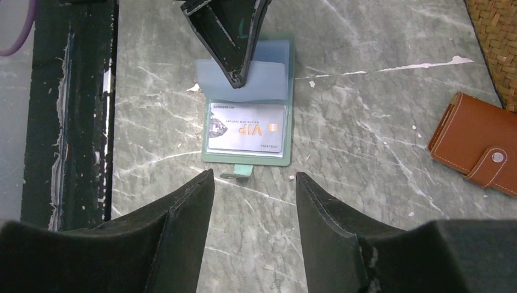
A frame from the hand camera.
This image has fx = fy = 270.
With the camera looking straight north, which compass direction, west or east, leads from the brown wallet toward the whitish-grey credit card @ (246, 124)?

West

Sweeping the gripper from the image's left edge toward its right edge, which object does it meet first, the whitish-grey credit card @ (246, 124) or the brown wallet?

The whitish-grey credit card

